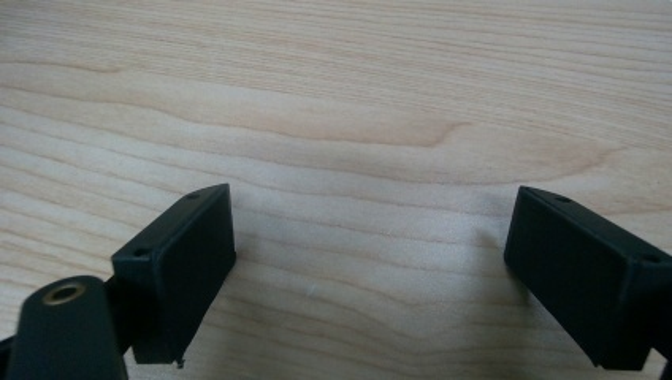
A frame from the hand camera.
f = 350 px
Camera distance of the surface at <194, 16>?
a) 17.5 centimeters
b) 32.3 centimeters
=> a) 17.5 centimeters
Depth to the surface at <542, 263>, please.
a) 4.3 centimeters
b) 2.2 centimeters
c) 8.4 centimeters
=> c) 8.4 centimeters
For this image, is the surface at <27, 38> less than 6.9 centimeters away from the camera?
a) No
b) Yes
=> a) No
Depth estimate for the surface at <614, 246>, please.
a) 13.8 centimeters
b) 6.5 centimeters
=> b) 6.5 centimeters
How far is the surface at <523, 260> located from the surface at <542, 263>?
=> 0.8 centimeters
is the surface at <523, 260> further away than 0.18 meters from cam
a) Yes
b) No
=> b) No
